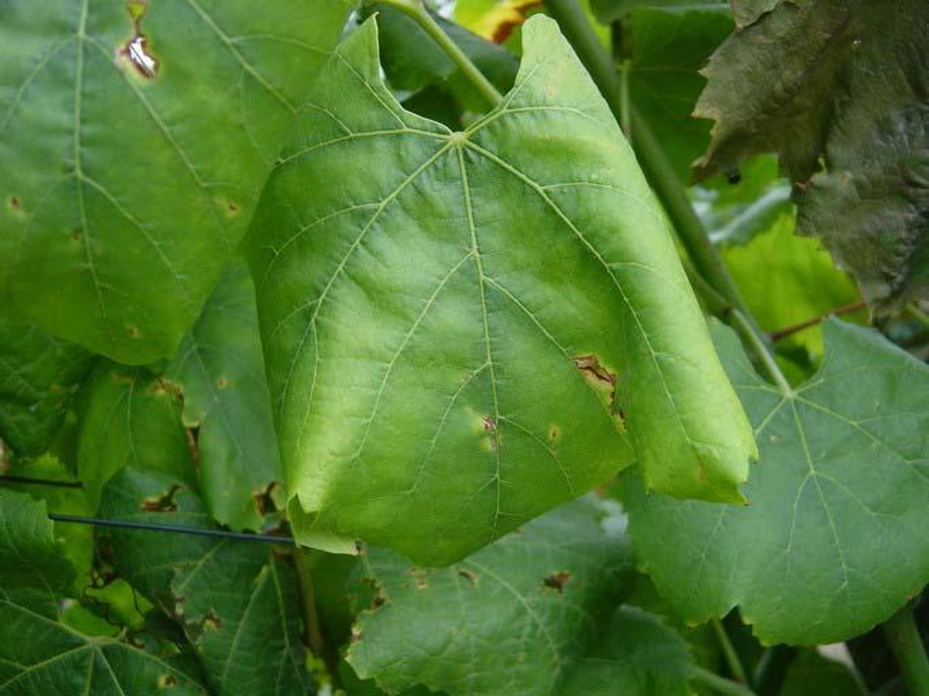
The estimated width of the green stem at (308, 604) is 4 millimeters.
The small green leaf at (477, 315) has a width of 121 millimeters.
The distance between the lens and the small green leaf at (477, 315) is 416 millimeters.
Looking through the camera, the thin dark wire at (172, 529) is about 495 millimeters away.
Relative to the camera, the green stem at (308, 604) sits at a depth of 524 millimeters.
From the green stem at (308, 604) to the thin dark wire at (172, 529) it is 58 millimeters.
